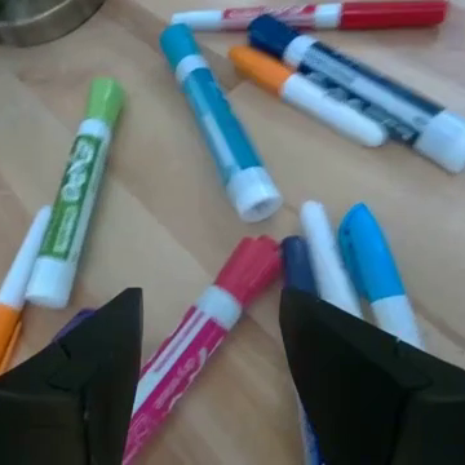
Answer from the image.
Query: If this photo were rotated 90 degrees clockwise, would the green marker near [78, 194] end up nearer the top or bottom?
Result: Top.
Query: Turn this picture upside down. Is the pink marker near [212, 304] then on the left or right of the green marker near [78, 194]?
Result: Left.
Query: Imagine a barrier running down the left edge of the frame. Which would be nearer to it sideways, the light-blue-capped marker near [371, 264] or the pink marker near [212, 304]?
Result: The pink marker.
